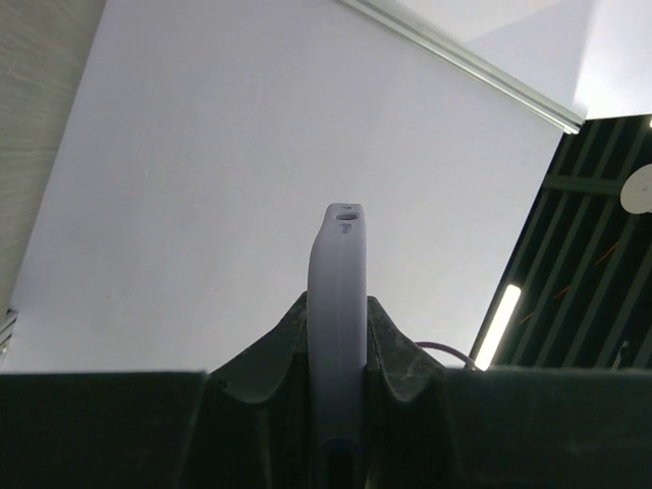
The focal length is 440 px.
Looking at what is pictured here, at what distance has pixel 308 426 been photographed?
8.6 cm

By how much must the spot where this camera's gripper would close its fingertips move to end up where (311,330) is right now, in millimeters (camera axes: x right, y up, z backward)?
(-6, 1, 59)

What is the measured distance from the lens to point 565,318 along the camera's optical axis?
7.224 feet

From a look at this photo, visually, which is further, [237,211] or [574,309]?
[574,309]

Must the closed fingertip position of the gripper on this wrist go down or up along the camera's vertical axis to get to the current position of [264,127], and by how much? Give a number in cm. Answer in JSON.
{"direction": "up", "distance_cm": 23.4}

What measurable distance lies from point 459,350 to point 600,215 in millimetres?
1687

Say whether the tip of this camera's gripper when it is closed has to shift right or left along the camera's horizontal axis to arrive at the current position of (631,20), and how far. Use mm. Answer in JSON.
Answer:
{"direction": "right", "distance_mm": 409}

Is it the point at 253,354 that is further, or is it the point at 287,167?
the point at 287,167

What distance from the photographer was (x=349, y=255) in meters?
0.10

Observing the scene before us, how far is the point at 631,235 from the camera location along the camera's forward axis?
6.498ft

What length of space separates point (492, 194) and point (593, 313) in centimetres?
148.5

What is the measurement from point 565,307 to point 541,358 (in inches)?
11.65

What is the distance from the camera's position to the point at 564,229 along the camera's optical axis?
2.40 meters

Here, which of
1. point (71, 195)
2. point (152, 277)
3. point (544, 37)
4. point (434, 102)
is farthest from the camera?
point (434, 102)

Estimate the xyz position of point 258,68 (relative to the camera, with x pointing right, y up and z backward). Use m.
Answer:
(-0.120, 0.314, -0.791)

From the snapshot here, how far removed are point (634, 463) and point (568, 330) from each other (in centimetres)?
255.2

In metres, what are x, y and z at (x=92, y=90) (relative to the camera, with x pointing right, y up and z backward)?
(-0.381, 0.252, -0.730)

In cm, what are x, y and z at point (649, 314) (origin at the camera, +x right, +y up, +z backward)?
(146.5, -31.6, -191.4)

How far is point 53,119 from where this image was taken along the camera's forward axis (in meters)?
0.64

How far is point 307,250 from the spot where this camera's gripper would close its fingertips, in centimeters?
73.7

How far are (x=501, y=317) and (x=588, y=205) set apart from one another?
2.642 ft

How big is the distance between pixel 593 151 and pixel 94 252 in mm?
2513

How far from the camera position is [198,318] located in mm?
859

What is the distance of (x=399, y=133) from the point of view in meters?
0.89

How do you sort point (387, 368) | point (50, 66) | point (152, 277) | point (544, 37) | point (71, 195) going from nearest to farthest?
1. point (387, 368)
2. point (50, 66)
3. point (544, 37)
4. point (71, 195)
5. point (152, 277)

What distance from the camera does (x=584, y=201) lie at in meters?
2.32

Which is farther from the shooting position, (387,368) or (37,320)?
(37,320)
